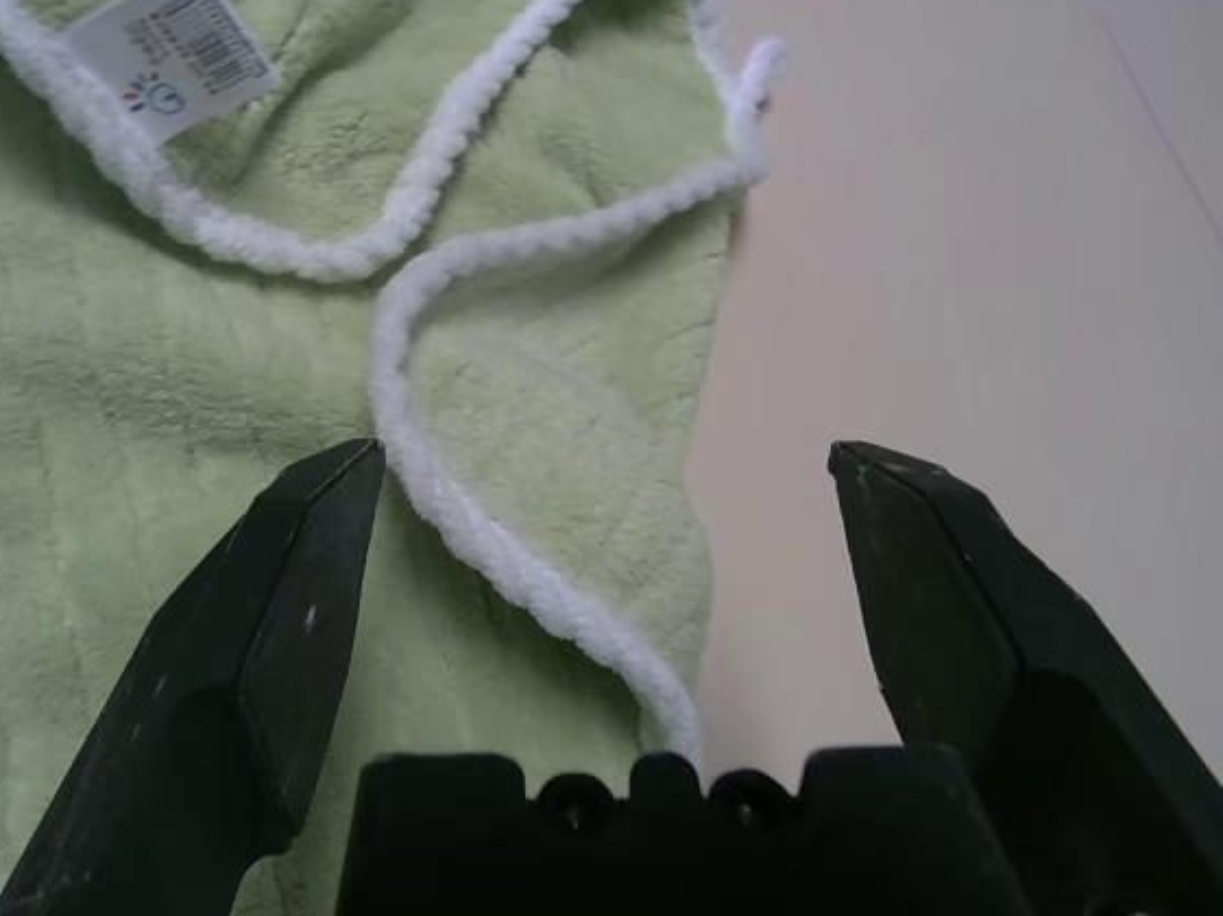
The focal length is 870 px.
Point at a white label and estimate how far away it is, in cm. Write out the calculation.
Position in the image: (175, 46)
Edges: (116, 91), (236, 15)
Size in the image = sqrt((236 - 116)^2 + (91 - 15)^2) = 142 px
True size ≈ 2.3 cm
Distance = focal length * true size / size in the image = 870 * 2.3 / 142 = 14.1 cm
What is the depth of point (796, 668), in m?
0.20
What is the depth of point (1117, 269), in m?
0.30
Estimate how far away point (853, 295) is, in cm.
25.9
